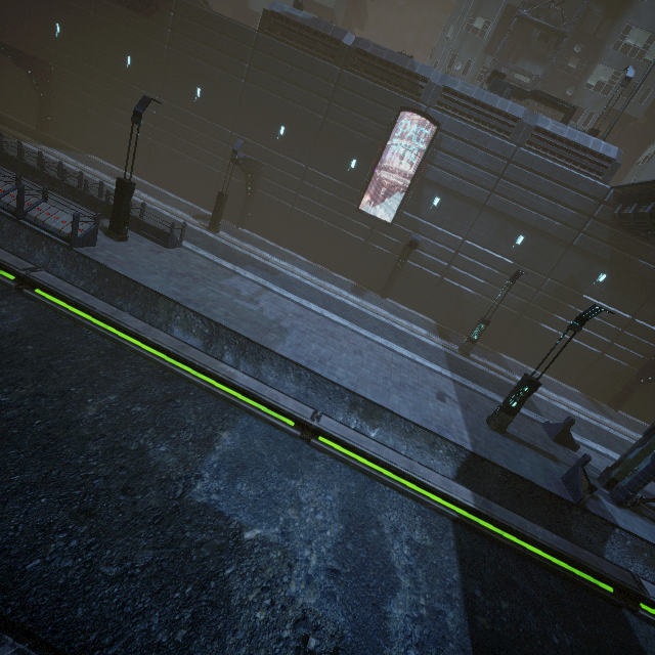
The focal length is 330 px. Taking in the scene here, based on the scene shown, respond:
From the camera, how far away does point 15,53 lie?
22.3 metres

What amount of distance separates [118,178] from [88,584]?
13402 mm

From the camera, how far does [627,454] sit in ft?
39.0

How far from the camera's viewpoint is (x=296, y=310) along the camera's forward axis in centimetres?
1520

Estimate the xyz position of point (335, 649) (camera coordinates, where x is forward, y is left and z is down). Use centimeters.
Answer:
(562, -13, 553)

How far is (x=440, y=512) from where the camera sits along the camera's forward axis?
9.28 m

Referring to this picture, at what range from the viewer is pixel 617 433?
18.7 meters

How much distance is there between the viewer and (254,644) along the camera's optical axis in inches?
207

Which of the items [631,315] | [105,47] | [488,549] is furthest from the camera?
[105,47]

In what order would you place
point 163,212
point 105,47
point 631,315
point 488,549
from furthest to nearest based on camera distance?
point 105,47
point 631,315
point 163,212
point 488,549

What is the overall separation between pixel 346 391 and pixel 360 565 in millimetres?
5001

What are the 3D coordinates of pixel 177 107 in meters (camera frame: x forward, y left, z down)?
(23.55, 10.78, -15.78)

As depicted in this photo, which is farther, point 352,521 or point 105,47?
point 105,47

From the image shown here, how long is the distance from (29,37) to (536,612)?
42.7 m

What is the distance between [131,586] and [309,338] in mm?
9133

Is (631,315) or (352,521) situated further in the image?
(631,315)

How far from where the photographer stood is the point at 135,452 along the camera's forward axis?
7238 millimetres

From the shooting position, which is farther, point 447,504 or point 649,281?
point 649,281

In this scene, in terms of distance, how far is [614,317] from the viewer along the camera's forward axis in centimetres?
2161

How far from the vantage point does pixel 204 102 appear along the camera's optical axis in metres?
23.2

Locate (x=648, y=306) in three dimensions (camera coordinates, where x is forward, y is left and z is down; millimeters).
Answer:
(21172, -20742, -1356)

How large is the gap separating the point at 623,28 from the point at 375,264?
29.7 metres

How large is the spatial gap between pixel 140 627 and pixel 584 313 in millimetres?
13629
